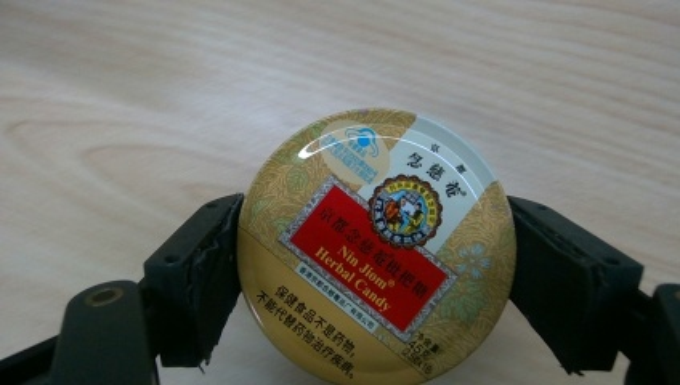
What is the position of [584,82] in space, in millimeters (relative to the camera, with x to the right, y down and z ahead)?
(95, -43, 134)

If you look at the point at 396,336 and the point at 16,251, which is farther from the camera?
the point at 16,251

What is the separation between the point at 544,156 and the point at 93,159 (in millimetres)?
166

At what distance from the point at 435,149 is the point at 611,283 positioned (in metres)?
0.041

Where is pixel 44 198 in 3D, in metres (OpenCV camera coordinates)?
(-0.105, 0.002, 0.123)

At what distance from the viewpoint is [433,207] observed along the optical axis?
7.7 centimetres

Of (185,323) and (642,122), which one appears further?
(642,122)

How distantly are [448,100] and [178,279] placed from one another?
0.362ft

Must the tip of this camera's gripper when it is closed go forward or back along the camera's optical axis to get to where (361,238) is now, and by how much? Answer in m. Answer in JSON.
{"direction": "back", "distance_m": 0.036}

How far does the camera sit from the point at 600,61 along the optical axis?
135 mm

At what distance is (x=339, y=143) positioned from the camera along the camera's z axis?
0.254 feet

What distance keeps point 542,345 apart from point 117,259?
0.154 m

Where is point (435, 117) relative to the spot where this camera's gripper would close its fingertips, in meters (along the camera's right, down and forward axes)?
(0.027, -0.034, 0.018)

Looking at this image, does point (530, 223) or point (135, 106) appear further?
point (135, 106)

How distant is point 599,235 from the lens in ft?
0.424

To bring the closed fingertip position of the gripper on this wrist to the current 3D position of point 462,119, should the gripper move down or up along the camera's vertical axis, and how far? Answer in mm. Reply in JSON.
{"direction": "up", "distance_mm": 34}

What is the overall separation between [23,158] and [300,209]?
116mm

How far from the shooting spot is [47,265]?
0.398ft

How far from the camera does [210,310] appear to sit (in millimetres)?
73

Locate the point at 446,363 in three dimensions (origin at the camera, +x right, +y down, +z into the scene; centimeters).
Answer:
(2.8, 4.5, 9.2)

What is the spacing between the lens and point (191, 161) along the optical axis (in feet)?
0.413

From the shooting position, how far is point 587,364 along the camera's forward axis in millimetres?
67

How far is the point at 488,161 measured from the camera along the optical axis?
0.427 feet

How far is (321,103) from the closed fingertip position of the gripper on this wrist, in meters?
0.046
